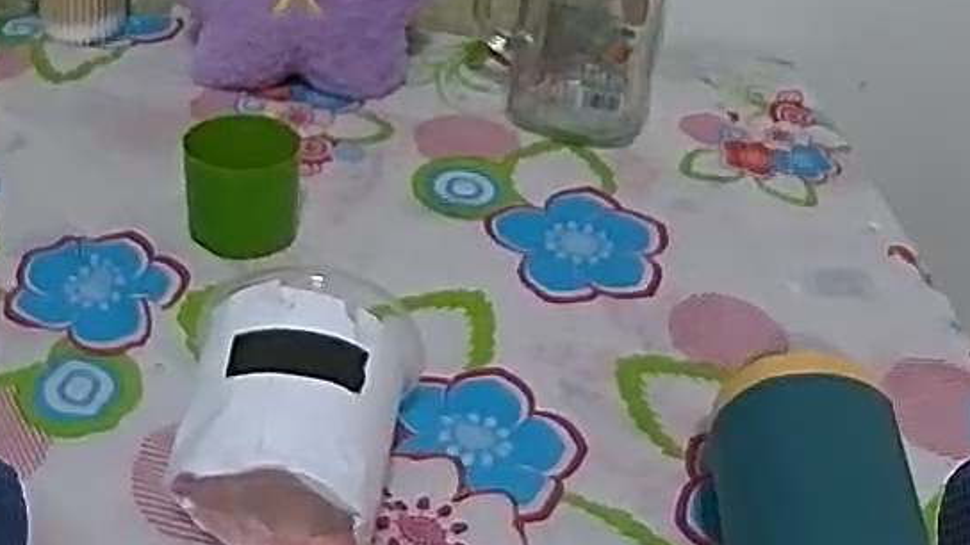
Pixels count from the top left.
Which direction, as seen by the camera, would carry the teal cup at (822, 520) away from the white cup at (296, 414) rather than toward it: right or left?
right
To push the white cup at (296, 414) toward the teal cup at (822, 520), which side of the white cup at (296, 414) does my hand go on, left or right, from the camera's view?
left
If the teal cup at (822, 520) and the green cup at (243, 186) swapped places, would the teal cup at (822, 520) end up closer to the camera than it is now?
no
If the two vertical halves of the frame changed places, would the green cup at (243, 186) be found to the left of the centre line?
no
